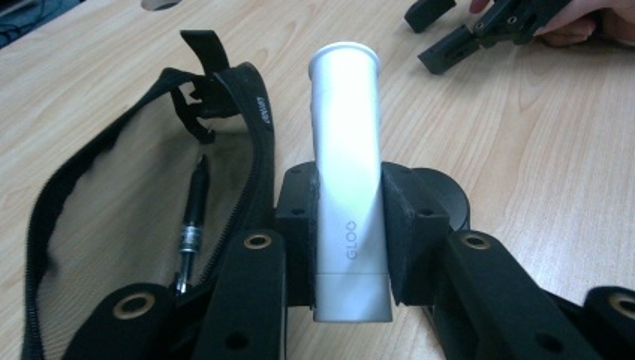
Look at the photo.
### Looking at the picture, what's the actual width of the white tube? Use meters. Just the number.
0.018

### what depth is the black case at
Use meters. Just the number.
0.211

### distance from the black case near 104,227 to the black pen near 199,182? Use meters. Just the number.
0.068

